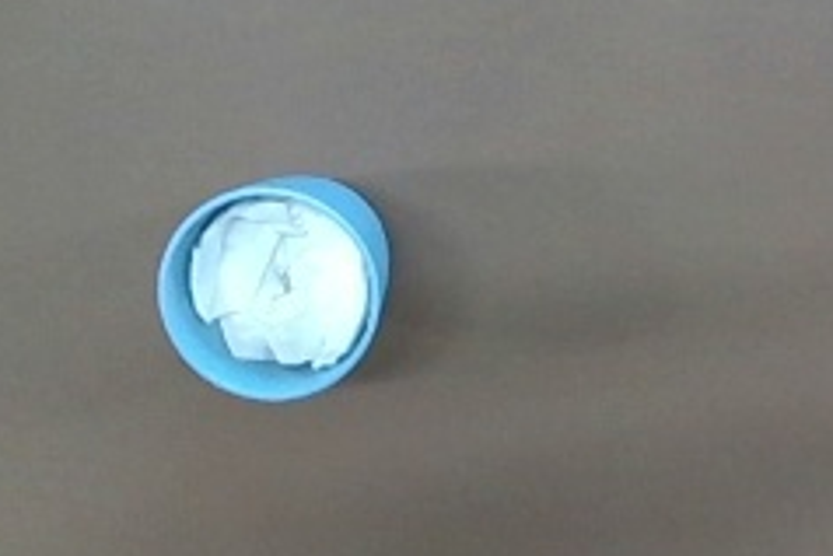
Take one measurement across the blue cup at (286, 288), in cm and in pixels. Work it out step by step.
Real span ≈ 8.1 cm
Opposite edges: (159, 288), (383, 288)
Span in the image = 383 - 159 = 224 px
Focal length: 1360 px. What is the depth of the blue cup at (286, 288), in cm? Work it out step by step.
Distance = focal length · real span / span in the image = 1360 · 8.1 / 224 = 49.2 cm
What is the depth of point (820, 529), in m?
0.620
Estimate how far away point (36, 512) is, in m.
0.606
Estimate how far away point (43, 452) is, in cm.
60.0
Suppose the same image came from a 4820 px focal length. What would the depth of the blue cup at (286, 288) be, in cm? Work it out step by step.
Distance = focal length · real span / span in the image = 4820 · 8.1 / 224 = 174.3 cm
